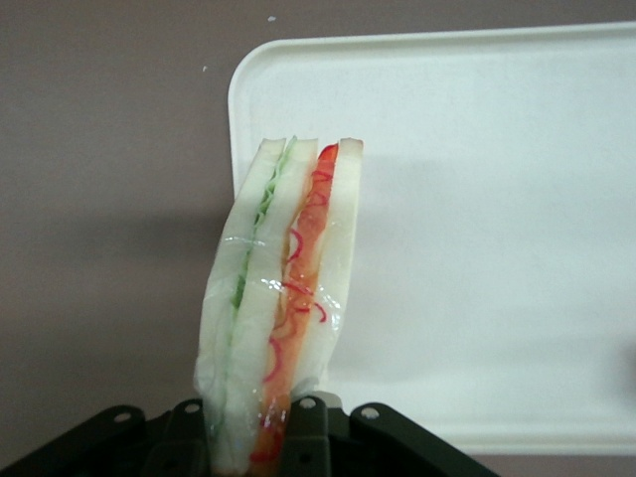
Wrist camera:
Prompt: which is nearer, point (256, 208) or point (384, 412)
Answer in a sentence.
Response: It's point (384, 412).

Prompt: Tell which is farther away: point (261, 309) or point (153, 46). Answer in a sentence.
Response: Point (153, 46) is the farther one.

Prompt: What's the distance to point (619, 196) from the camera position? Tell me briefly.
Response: 24.1 cm or so.

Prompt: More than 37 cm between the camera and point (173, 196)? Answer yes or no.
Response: No

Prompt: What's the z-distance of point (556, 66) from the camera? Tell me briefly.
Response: Roughly 23.0 cm.

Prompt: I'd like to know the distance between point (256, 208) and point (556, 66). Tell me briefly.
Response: 20.9 cm

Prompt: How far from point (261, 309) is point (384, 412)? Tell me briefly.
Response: roughly 4.8 cm

